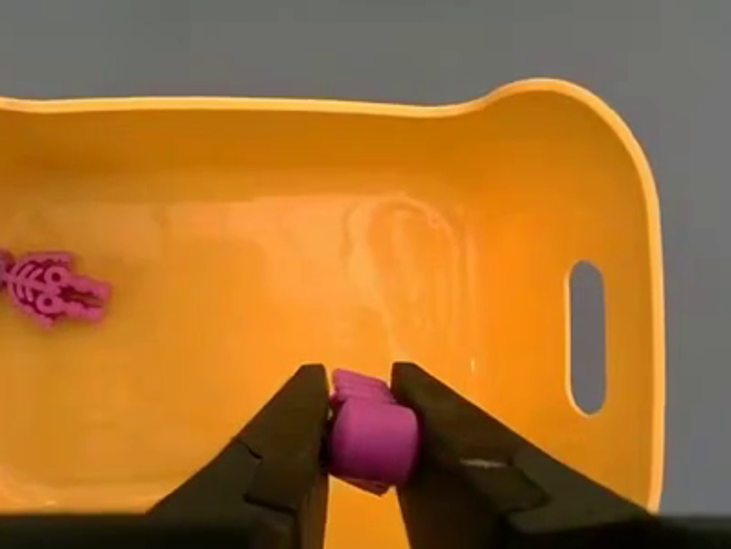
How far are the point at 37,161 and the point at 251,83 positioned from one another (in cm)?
5.8

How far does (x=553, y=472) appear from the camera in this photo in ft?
0.222

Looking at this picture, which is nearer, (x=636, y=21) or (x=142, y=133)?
(x=142, y=133)

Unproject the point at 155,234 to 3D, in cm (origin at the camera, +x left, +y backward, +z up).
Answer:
(5.3, -14.7, 1.0)

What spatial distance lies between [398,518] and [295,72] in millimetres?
121

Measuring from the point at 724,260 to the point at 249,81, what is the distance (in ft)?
0.503

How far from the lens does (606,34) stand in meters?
0.186

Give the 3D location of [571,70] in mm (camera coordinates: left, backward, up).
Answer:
(-59, -183, 59)

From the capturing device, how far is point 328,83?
0.536 ft

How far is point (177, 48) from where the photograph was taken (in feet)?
0.502

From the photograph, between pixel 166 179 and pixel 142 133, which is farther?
pixel 166 179

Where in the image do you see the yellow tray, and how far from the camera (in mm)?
[199,148], 135 mm

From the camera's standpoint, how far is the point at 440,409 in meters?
0.085

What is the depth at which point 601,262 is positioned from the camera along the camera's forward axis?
13.0 centimetres

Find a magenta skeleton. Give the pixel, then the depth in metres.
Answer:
(28,282), 0.130 metres

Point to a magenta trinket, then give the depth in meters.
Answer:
[372, 441], 0.083 meters

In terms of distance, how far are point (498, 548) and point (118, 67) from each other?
14.1cm

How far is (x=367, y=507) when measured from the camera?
15.4 centimetres

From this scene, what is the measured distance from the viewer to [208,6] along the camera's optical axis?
155 millimetres

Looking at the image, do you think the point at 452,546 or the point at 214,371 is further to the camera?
the point at 214,371
